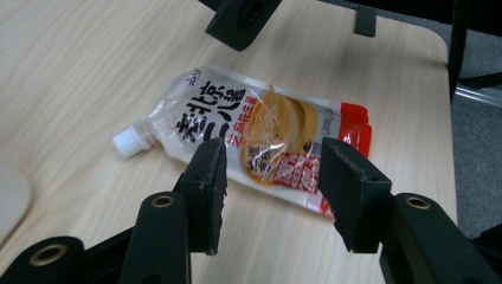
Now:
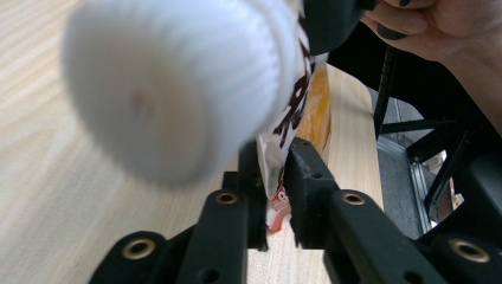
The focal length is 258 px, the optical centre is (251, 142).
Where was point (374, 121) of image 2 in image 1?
[448, 72]
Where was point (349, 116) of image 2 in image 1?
[415, 72]
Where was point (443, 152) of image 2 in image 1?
out of view
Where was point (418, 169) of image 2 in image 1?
out of view
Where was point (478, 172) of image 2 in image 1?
out of view
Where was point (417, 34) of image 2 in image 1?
out of view
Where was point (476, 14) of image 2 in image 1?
out of view
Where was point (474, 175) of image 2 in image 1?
out of view
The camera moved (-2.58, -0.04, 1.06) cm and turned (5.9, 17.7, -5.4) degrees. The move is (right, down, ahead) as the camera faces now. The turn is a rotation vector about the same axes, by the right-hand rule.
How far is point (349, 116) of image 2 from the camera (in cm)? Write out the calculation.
In image 1: (415, 72)
Lens distortion: small
Without the rotation = (415, 72) rotated by (-5.9, -17.7, 5.4) degrees = (321, 117)
Parallax in x = 321 − 349 = -28 px
Pixels from centre = 321 − 251 = 70 px
Depth = (focal length × move right − pixels from centre × move ahead) / parallax = (258 × (-2.58) − 70 × 1.06) / (-28) = (-665.64 − 74.2) / (-28) = -739.84 / (-28) = 26.4 cm
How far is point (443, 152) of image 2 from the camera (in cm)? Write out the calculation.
In image 1: out of view, so can't triangulate
Depth ≈ 126.8 cm
